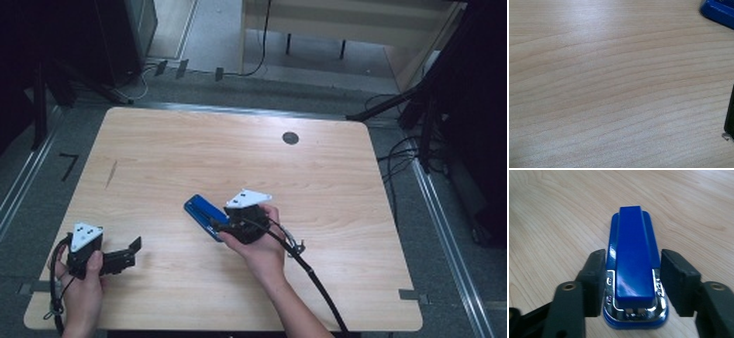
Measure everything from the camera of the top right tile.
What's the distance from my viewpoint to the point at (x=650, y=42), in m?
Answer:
0.171 metres
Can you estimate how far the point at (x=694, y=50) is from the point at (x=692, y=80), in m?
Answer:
0.031 metres
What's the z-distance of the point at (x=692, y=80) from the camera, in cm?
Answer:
15.7 centimetres
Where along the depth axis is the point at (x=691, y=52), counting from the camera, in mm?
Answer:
174 millimetres
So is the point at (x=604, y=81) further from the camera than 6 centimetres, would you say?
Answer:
Yes
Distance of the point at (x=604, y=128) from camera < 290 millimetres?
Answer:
Yes
